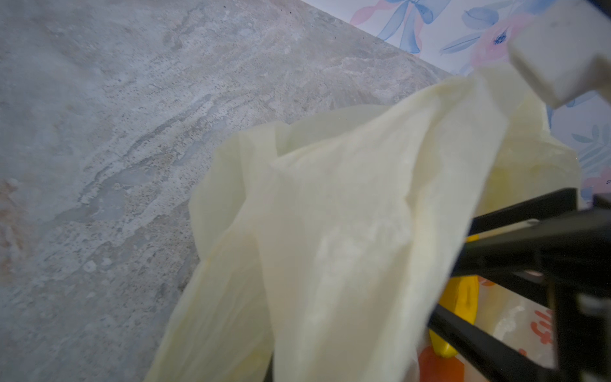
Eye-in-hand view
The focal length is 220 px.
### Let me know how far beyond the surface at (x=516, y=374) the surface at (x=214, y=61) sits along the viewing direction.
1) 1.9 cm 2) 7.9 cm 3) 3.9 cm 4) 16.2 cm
4

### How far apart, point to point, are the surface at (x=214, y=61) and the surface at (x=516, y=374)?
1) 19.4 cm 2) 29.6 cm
2

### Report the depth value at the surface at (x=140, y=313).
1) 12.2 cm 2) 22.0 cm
1

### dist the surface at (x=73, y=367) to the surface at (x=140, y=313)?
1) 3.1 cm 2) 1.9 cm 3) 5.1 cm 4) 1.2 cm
1

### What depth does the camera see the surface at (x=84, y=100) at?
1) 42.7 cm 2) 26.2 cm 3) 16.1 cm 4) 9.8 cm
3

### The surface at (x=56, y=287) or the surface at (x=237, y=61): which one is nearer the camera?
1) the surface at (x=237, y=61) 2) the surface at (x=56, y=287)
2

